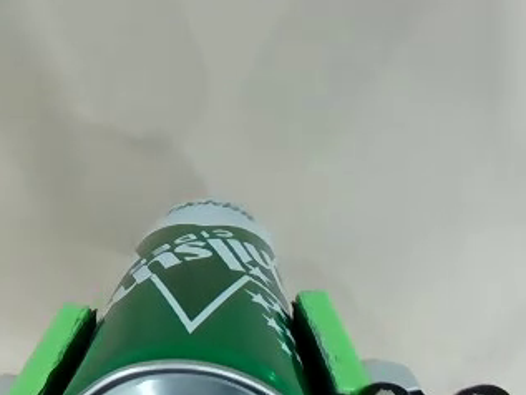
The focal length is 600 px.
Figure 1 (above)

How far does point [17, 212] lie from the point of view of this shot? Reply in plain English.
In camera coordinates, point [17, 212] has a depth of 26.7 cm.
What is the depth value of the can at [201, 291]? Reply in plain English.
The can at [201, 291] is at a depth of 12.5 cm.
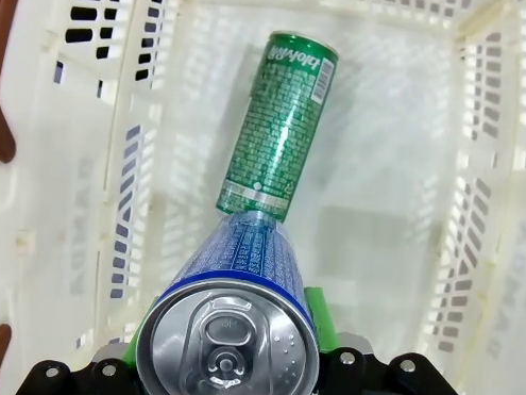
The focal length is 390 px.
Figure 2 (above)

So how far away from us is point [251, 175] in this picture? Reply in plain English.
Point [251, 175] sits 24.7 cm from the camera.
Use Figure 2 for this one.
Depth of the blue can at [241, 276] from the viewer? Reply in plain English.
The camera sees the blue can at [241, 276] at a depth of 10.9 cm.
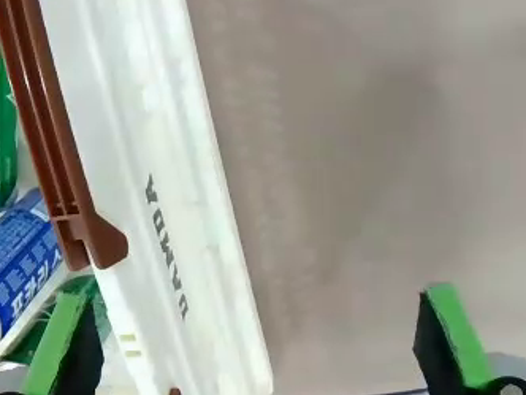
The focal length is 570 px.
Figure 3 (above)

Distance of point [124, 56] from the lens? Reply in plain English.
From the viewpoint of this photo, point [124, 56] is 23.4 cm away.
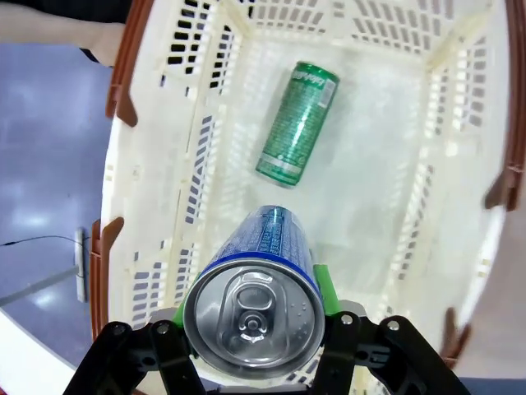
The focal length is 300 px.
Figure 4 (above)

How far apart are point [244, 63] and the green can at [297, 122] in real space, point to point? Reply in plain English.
distance from point [244, 63] to the green can at [297, 122] is roughly 12.0 cm
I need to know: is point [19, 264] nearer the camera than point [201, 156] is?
no
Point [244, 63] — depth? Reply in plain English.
Point [244, 63] is at a depth of 34.3 cm.
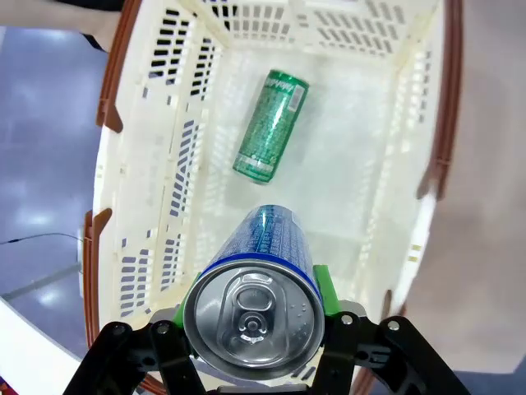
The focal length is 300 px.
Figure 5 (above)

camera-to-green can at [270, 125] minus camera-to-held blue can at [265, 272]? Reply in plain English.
Along the viewing axis, the green can at [270, 125] lies beyond the held blue can at [265, 272] by 21.9 cm.
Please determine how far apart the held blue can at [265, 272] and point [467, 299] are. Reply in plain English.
Going straight from the held blue can at [265, 272] to point [467, 299] covers 38.1 cm.
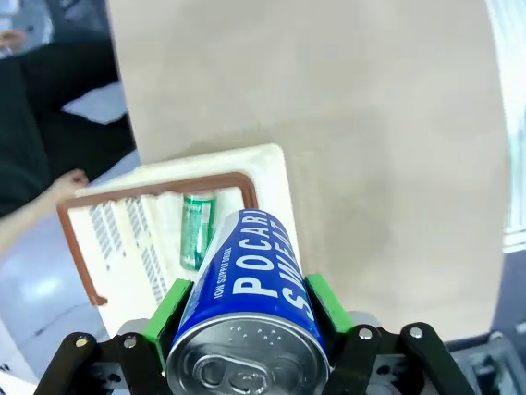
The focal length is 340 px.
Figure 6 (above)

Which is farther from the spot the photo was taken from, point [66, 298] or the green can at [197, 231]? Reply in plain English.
Between point [66, 298] and the green can at [197, 231], the one lying at greater depth is point [66, 298].
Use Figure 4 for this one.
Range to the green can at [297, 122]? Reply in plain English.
Along the camera's viewing axis, the green can at [297, 122] is 29.4 cm out.
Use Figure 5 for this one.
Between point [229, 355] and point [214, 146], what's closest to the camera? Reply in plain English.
In the comparison between point [229, 355] and point [214, 146], the closer to the camera is point [229, 355].
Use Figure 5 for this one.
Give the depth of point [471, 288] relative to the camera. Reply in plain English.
Point [471, 288] appears at a camera distance of 33.0 cm.
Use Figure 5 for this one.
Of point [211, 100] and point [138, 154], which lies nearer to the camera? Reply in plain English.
Comparing point [211, 100] and point [138, 154], the smaller distance from the camera belongs to point [138, 154].
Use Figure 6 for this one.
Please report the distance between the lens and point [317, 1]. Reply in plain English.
By my estimate, point [317, 1] is 41.4 cm from the camera.
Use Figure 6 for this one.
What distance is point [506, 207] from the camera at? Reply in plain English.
Seen from the camera, point [506, 207] lies at a depth of 44.0 cm.
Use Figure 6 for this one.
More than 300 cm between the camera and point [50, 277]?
no
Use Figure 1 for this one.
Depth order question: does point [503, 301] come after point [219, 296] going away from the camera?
yes
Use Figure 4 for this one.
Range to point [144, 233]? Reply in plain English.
From where the picture was taken, point [144, 233] is about 23.7 cm away.
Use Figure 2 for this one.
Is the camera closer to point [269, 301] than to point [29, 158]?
yes
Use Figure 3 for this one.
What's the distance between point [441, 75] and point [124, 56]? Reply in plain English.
The estimated distance from point [124, 56] to point [441, 75] is 20.6 cm.
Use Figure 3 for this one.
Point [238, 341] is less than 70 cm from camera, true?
yes
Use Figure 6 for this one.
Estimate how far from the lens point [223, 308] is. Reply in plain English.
From the lens, point [223, 308] is about 9.8 cm away.
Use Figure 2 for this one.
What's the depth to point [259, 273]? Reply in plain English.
The depth of point [259, 273] is 11.5 cm.
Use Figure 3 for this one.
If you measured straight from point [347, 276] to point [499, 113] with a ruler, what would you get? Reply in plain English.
A string stretched from point [347, 276] to point [499, 113] would measure 15.5 cm.
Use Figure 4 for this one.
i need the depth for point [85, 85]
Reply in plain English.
The z-distance from the camera to point [85, 85] is 142.0 cm.
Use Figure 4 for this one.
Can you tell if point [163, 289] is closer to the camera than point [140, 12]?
no
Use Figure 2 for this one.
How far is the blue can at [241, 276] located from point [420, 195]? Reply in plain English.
A string stretched from the blue can at [241, 276] to point [420, 195] would measure 22.2 cm.
